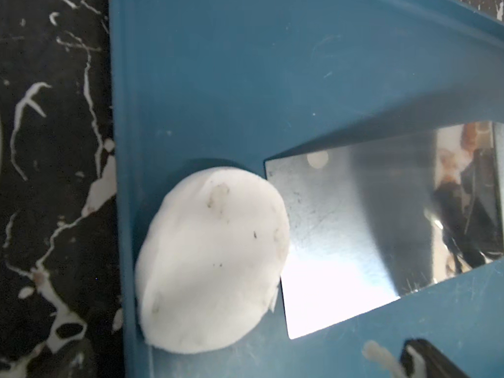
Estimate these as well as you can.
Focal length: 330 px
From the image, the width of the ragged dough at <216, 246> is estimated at 50 mm.
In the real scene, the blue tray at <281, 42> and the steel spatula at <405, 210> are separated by 101 mm, point to point.
